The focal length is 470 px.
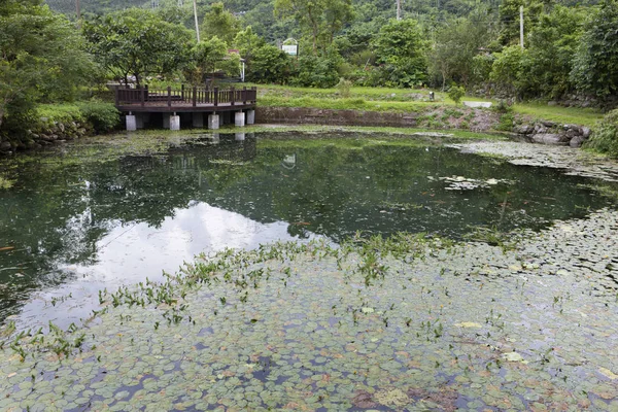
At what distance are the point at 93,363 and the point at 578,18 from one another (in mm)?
29014

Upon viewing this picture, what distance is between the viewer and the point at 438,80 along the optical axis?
34938 millimetres

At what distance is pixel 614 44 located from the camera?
739 inches

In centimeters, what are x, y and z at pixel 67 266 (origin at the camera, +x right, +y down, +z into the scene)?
(-352, 88, 690)

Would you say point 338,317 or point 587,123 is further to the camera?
point 587,123

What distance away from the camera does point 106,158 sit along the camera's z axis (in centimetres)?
1466

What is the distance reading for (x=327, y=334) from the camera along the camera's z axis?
5.03 meters

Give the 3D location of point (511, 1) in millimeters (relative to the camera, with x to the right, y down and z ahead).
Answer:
(14636, -14785, 34219)

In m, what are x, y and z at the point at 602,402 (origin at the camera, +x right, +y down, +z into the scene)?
(2.46, 1.65, 3.97)

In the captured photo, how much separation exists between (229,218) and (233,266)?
8.44 feet

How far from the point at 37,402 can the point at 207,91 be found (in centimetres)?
2043

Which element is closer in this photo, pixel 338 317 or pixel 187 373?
pixel 187 373

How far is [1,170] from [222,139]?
9.23 meters

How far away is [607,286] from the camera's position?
6352mm

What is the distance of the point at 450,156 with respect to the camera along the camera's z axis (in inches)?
693

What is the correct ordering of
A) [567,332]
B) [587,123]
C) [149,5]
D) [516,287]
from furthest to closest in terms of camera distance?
[149,5], [587,123], [516,287], [567,332]

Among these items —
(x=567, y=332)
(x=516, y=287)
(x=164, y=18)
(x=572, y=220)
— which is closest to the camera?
(x=567, y=332)

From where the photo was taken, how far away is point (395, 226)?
903 centimetres

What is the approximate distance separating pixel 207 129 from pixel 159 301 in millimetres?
18599

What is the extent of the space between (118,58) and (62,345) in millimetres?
19967

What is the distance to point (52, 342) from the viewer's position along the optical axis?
4738 millimetres

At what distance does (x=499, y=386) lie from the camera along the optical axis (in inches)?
164

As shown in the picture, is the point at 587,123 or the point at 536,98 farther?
the point at 536,98
